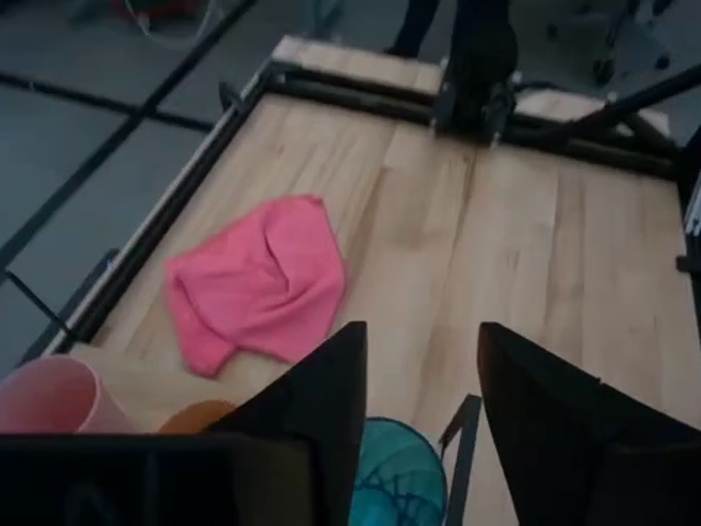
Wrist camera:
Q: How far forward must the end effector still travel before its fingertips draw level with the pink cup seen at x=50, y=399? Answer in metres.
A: 0.241m.
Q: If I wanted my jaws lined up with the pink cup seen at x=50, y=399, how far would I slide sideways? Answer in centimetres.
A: 29.9cm to the left.
